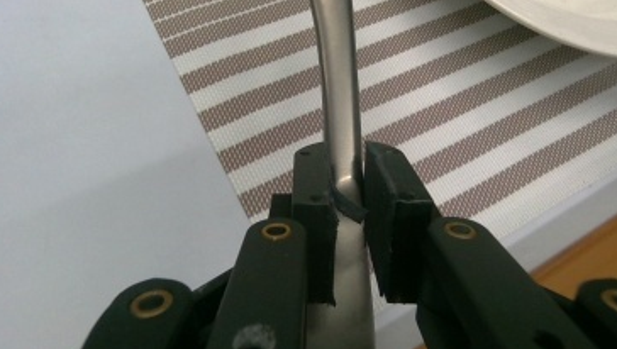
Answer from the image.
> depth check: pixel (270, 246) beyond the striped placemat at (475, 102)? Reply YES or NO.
NO
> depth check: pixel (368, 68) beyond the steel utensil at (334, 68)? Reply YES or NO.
YES
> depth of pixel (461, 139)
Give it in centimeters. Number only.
18.3
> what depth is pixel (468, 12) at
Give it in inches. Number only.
8.3
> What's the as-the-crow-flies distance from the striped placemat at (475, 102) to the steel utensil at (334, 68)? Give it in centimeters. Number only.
12.3
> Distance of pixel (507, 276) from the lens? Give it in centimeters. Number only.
6.0
